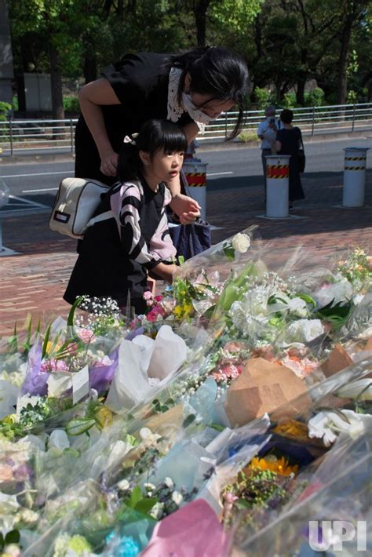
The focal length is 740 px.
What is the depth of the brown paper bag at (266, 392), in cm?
178.6
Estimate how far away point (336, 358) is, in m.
1.962
